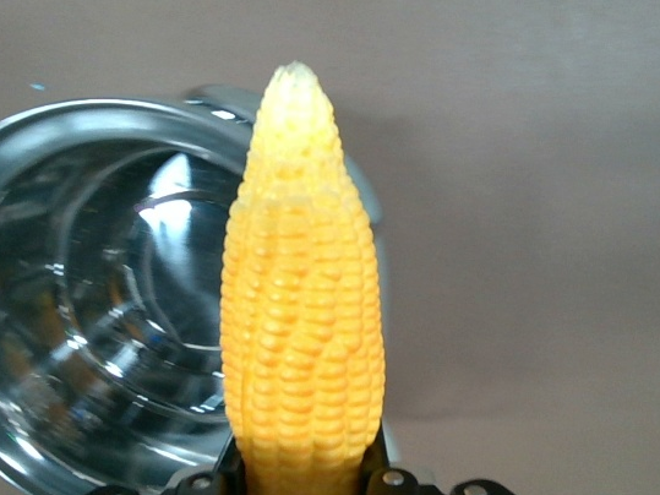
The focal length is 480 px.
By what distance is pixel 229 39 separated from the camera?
313 mm

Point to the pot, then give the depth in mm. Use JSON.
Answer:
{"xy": [81, 338], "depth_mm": 301}

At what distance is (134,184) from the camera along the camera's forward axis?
287mm

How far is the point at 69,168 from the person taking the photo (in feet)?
0.763

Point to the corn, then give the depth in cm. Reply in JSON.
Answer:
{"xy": [301, 326], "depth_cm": 11.5}

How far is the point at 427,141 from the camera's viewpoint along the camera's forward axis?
0.319 meters

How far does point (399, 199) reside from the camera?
0.330 metres

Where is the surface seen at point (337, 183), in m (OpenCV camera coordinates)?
(0.002, -0.016, 0.119)

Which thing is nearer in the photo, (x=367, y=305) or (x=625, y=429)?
(x=367, y=305)

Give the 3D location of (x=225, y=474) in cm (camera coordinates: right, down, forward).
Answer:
(-2.7, 5.8, 11.9)

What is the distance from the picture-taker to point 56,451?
23.7 centimetres

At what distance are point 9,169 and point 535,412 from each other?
37.7cm

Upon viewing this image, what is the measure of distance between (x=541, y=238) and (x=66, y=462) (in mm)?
317

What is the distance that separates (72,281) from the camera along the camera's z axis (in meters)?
0.295

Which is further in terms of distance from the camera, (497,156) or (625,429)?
(625,429)

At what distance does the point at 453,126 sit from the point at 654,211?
15.0 centimetres

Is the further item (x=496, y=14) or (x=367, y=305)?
(x=496, y=14)

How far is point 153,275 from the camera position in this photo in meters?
0.328

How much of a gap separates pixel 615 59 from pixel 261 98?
226 millimetres
